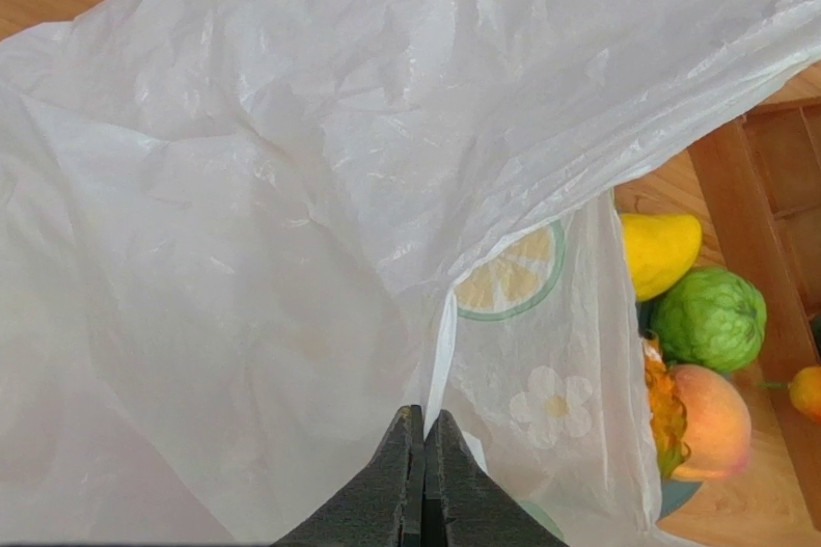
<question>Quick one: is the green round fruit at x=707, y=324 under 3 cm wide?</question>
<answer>No</answer>
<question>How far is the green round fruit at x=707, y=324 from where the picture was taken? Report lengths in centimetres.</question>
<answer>About 43.2 cm</answer>
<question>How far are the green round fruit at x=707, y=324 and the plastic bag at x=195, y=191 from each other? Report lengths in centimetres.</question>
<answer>About 33.4 cm</answer>
